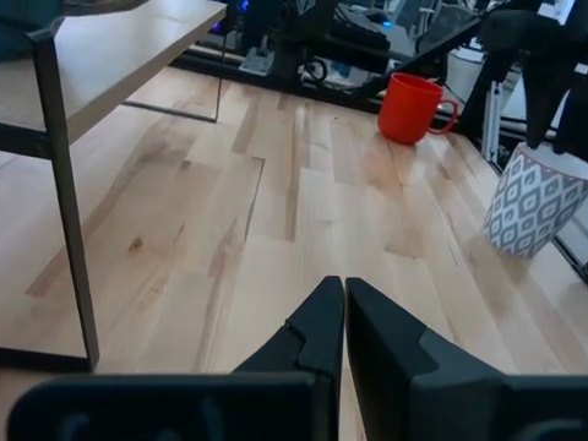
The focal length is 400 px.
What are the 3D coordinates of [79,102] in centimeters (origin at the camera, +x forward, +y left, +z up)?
(17.9, 9.5, 5.2)

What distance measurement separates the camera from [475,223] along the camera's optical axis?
0.52 m

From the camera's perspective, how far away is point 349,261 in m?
0.39

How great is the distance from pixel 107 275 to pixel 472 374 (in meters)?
0.30

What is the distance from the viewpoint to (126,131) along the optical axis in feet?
1.63

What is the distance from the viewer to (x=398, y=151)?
2.180ft

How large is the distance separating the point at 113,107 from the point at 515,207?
422 millimetres

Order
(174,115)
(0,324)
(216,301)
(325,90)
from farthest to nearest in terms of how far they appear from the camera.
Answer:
(325,90), (174,115), (216,301), (0,324)

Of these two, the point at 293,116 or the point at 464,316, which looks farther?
the point at 293,116

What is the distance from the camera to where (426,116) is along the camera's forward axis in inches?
26.90

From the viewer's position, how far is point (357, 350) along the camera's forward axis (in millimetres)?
87

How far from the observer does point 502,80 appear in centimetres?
78.9

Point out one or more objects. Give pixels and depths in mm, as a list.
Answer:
- white patterned mug [535,200]: 423 mm

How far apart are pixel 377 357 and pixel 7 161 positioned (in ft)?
1.45

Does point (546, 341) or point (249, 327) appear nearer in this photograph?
point (249, 327)

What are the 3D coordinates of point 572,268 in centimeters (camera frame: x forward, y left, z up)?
(47.4, -34.5, -6.0)

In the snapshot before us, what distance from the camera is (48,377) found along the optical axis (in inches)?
9.06

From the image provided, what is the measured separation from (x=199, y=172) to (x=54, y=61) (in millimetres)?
319
